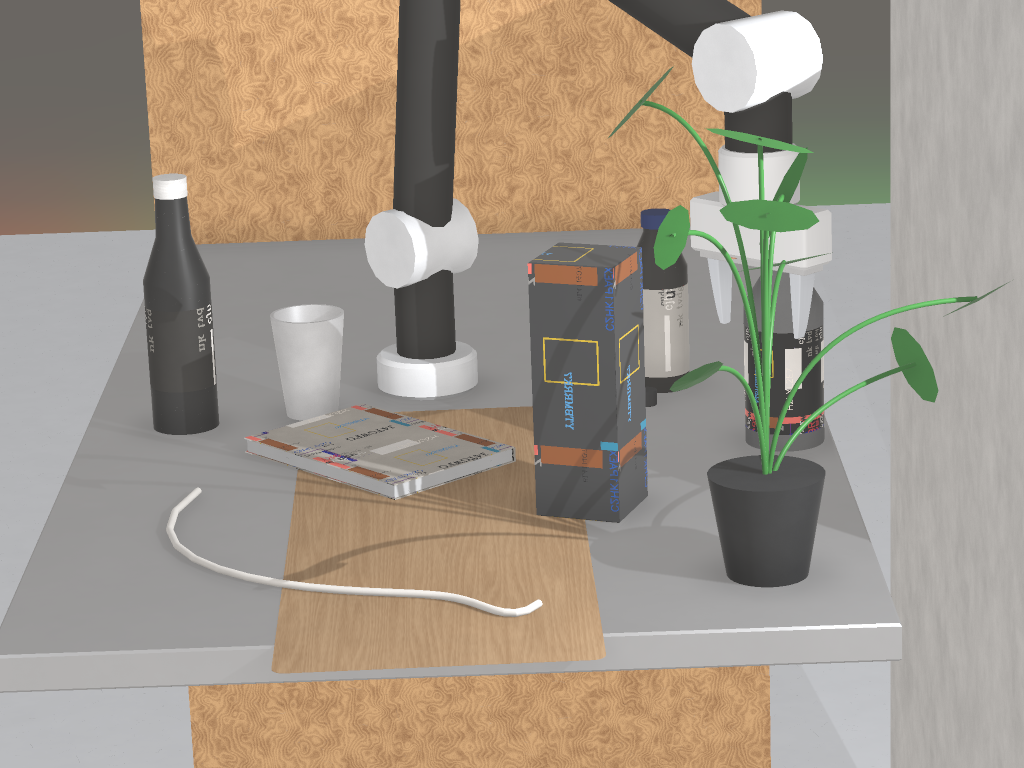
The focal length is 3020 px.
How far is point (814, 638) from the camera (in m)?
2.206
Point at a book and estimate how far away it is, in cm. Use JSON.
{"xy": [380, 450], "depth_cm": 260.8}
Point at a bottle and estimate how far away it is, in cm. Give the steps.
Location: (179, 319)
Endpoints: (169, 174), (187, 434)
Size in the image = √((187 - 169)² + (434 - 174)²) = 261 px
Actual size ≈ 23.7 cm
Depth = focal length · actual size / size in the image = 3020 · 23.7 / 261 = 274.2 cm
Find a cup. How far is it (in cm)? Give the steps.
Location: (309, 357)
Endpoints: (305, 304), (323, 414)
Size in the image = √((323 - 305)² + (414 - 304)²) = 111 px
Actual size ≈ 10.6 cm
Depth = focal length · actual size / size in the image = 3020 · 10.6 / 111 = 288.4 cm
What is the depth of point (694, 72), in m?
2.438
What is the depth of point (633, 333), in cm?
243.9
